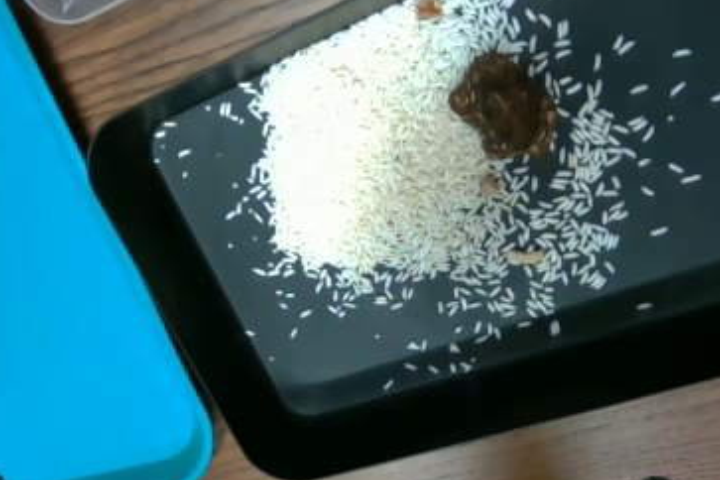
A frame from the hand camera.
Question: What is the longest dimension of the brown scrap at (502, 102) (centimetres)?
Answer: 4.5 cm

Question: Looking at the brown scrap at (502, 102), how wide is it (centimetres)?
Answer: 2.9 cm

